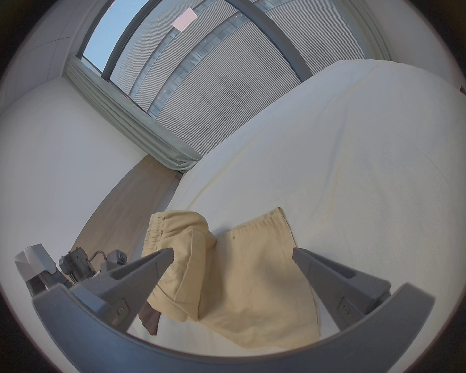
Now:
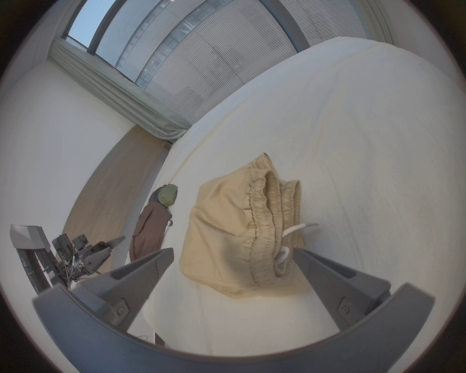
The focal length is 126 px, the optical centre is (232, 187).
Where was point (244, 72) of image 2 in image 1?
[251, 104]
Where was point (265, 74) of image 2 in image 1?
[272, 107]
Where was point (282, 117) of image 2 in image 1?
[294, 162]
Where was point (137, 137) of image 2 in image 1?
[149, 166]
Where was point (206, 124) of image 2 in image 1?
[216, 158]
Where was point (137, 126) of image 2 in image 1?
[149, 156]
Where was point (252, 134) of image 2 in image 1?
[263, 179]
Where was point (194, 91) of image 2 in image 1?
[204, 124]
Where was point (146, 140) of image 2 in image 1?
[157, 170]
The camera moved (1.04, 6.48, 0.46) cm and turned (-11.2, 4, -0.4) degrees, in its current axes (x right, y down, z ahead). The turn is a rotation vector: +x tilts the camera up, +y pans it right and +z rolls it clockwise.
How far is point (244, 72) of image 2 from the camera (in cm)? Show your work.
In image 1: (251, 104)
Lens distortion: too large to triangulate
Depth by eye ~ 88.0 cm
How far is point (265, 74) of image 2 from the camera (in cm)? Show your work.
In image 1: (272, 107)
Lens distortion: too large to triangulate
Depth by eye ~ 65.8 cm
